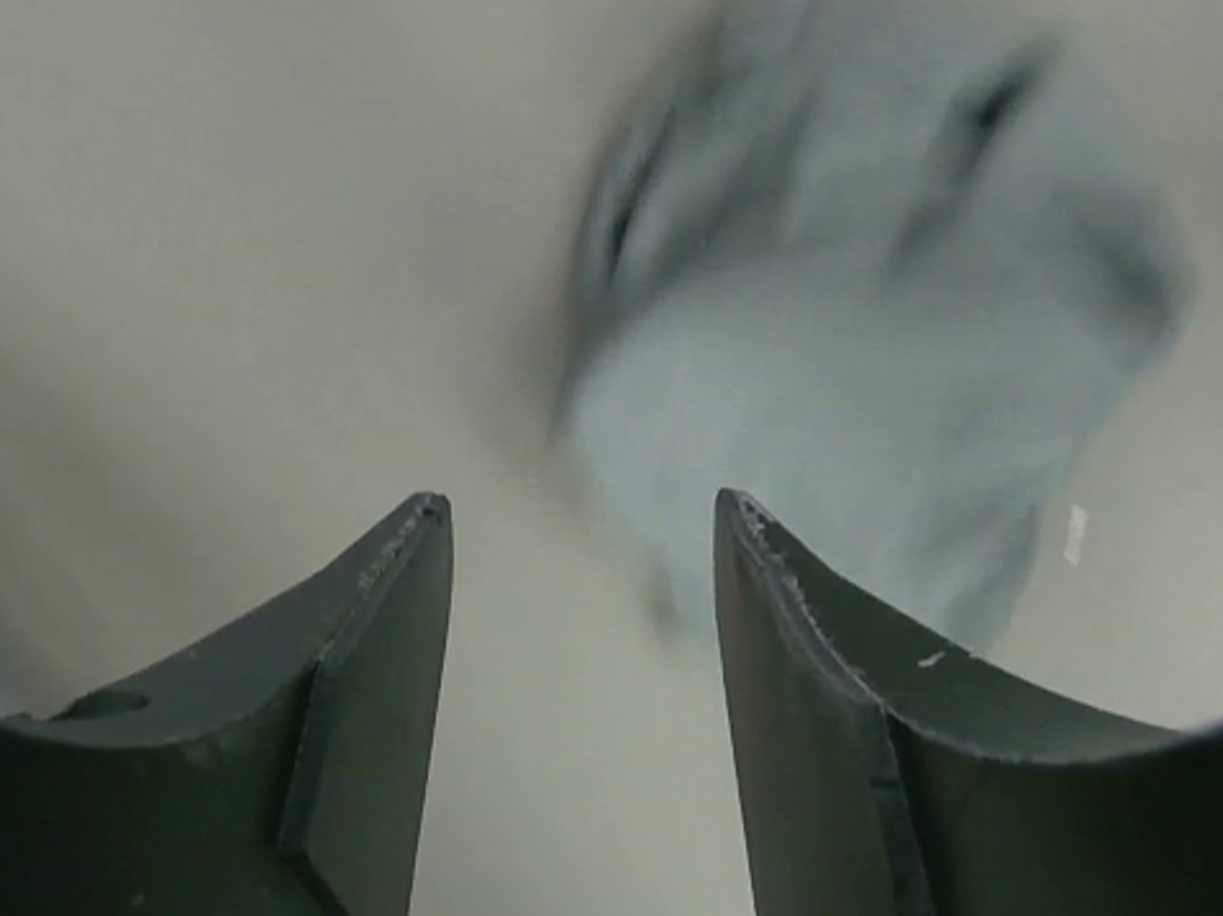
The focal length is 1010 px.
I'd like the distance from the camera to the grey cloth. In mm, please.
288 millimetres

Does the grey cloth measure less than 400 millimetres from side to side?
yes

